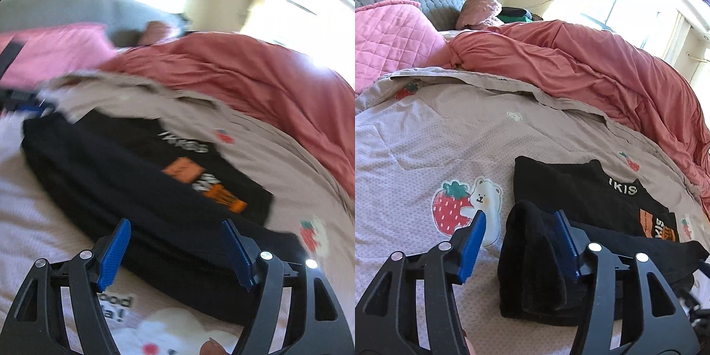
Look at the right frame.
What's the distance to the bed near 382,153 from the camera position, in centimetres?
16.9
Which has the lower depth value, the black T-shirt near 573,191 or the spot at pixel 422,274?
spot at pixel 422,274
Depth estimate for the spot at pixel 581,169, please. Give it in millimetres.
278
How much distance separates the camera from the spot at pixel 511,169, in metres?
0.243
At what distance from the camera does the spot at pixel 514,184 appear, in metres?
0.214
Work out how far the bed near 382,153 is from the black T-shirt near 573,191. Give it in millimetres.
280
